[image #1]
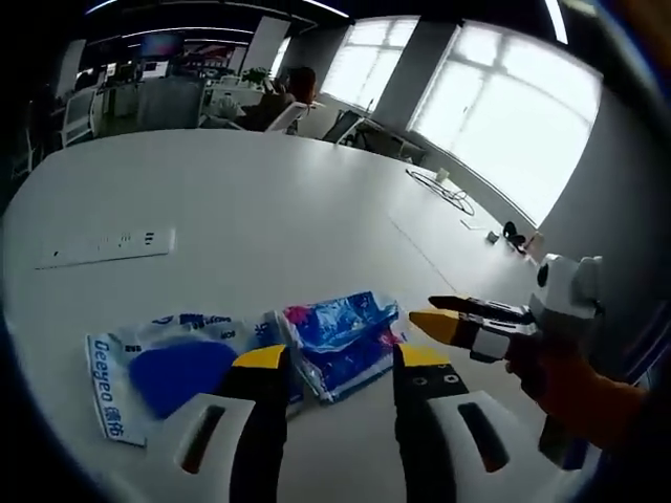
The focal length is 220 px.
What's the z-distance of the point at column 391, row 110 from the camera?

From the lens, the point at column 391, row 110 is about 232.7 centimetres away.

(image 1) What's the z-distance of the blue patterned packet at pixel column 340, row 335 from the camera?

The distance between the lens and the blue patterned packet at pixel column 340, row 335 is 23.2 centimetres.

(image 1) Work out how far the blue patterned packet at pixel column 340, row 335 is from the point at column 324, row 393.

The real-world distance between the blue patterned packet at pixel column 340, row 335 and the point at column 324, row 393 is approximately 6.9 centimetres.

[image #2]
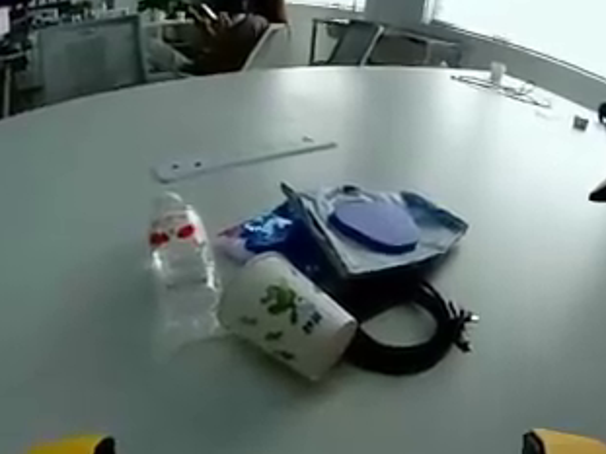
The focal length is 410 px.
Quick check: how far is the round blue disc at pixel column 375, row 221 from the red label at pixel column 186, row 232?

The straight-line distance between the round blue disc at pixel column 375, row 221 and the red label at pixel column 186, row 232 is 18.4 centimetres.

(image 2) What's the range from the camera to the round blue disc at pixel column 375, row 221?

The distance between the lens and the round blue disc at pixel column 375, row 221 is 40.7 centimetres.

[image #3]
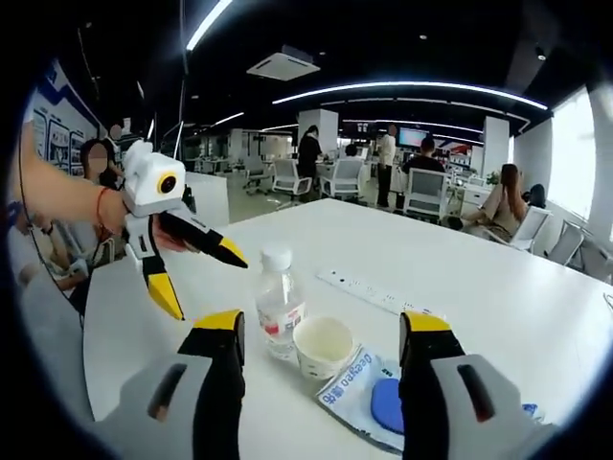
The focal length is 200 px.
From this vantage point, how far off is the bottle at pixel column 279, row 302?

Along the camera's viewing axis, the bottle at pixel column 279, row 302 is 20.6 centimetres out.

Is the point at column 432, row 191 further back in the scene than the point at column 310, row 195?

No

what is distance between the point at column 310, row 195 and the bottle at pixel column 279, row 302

Straight-line distance, the point at column 310, row 195 to the bottle at pixel column 279, row 302: 329.3 centimetres.

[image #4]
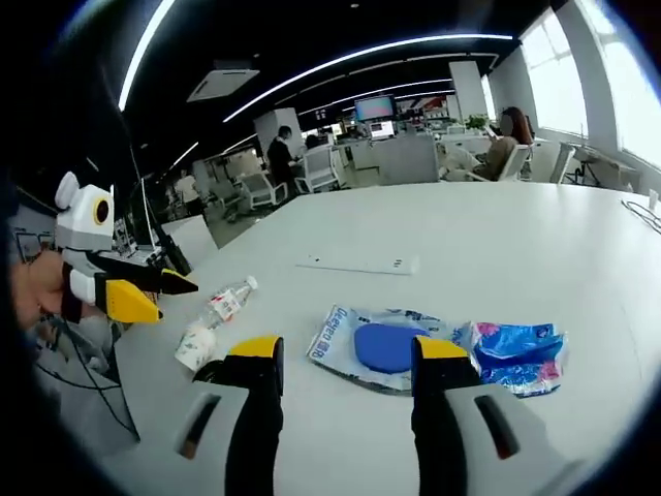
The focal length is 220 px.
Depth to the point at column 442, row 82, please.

The scene depth at the point at column 442, row 82 is 409.7 centimetres.

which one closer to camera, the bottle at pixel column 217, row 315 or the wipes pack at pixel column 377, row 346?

Looking at the bottle at pixel column 217, row 315 and the wipes pack at pixel column 377, row 346, the camera sits closer to the wipes pack.

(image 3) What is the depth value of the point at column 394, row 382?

Looking through the camera, the point at column 394, row 382 is about 19.1 centimetres away.

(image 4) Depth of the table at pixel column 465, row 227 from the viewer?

By my estimate, the table at pixel column 465, row 227 is 49.2 centimetres from the camera.

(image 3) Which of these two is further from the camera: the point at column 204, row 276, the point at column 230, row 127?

For the point at column 204, row 276 versus the point at column 230, row 127, the deeper object is the point at column 230, row 127.

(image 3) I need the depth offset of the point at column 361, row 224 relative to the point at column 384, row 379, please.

The camera's distance to the point at column 361, row 224 is greater than its distance to the point at column 384, row 379 by 58.2 centimetres.

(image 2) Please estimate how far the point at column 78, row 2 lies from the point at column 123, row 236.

Measured in 3D, the distance from the point at column 78, row 2 to the point at column 123, row 236 is 618.5 centimetres.

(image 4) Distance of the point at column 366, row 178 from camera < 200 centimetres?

No

